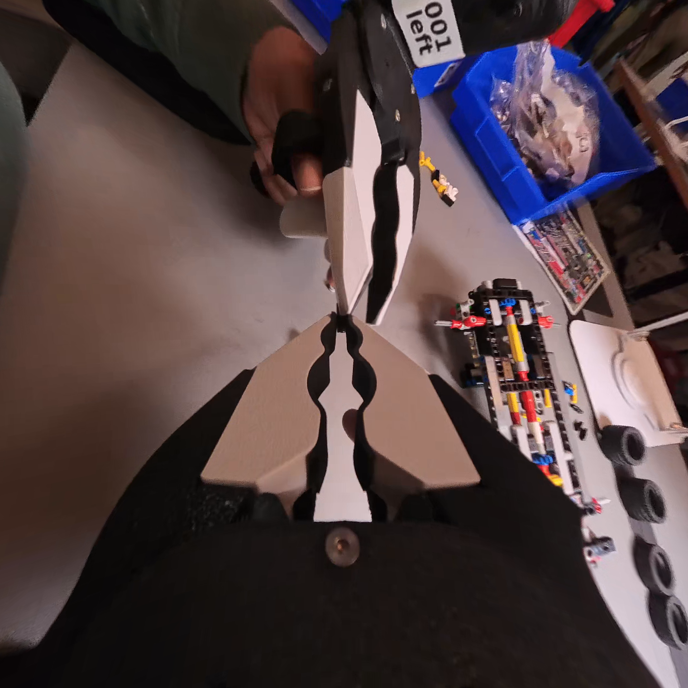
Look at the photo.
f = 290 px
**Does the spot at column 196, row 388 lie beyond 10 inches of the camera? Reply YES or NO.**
NO.

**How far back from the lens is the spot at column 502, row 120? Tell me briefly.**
Looks like 15.5 inches.

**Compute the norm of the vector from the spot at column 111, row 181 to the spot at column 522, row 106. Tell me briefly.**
My estimate is 18.3 inches.

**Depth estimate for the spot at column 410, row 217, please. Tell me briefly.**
That's 7.2 inches.

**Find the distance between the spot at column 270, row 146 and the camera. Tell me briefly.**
The depth is 7.5 inches.

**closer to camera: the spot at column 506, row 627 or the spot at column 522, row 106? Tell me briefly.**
The spot at column 506, row 627 is in front.

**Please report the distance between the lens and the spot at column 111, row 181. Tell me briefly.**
That's 7.6 inches.

